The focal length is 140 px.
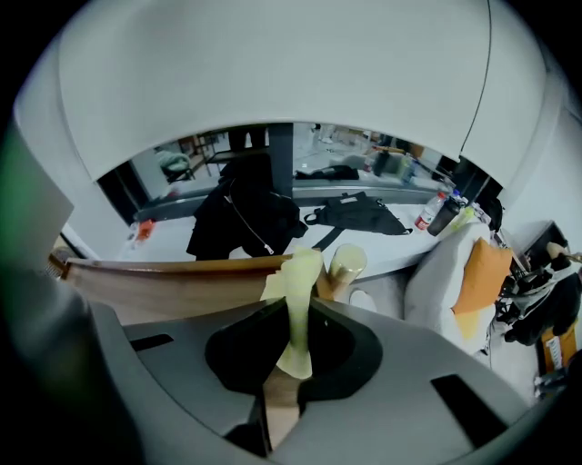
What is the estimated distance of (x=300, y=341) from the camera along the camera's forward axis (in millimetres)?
96

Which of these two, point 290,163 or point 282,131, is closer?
point 282,131

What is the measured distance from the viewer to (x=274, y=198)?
478mm

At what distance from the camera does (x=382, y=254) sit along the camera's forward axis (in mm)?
502

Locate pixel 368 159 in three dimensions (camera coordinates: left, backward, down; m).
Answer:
(-0.519, -0.867, -0.520)

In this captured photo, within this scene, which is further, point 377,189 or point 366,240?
point 377,189

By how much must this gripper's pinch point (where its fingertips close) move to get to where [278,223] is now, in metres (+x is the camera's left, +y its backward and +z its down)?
(0.060, -0.387, -0.078)

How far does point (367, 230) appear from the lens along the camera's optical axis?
0.540 m

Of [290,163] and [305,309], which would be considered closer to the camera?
[305,309]

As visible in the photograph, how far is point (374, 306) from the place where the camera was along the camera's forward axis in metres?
0.675

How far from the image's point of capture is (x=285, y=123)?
13.14 inches

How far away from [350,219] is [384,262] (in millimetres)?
251

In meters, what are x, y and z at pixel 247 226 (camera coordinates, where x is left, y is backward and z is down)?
(0.167, -0.449, -0.014)

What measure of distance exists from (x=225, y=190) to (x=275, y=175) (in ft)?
0.621

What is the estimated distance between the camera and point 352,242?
518 millimetres

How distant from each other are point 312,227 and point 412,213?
0.593 meters

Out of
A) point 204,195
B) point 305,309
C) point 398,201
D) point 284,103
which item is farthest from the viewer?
point 398,201

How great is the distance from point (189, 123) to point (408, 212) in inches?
39.67

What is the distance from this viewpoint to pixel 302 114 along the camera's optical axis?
0.290 metres

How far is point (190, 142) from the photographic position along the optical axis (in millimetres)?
2211

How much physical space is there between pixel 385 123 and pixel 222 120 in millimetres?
458

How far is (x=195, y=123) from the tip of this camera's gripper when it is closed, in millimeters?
451

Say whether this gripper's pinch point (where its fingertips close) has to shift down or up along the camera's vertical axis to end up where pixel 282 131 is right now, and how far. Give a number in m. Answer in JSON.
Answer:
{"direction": "up", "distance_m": 0.346}

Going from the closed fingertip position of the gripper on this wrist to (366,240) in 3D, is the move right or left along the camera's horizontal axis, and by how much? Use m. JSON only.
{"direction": "right", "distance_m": 0.291}

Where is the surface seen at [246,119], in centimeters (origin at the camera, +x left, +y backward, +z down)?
(12.7, -28.0, -28.3)

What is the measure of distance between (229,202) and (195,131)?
24.6 centimetres

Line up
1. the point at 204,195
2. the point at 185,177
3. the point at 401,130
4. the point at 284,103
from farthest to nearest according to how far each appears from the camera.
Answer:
the point at 185,177 → the point at 204,195 → the point at 401,130 → the point at 284,103
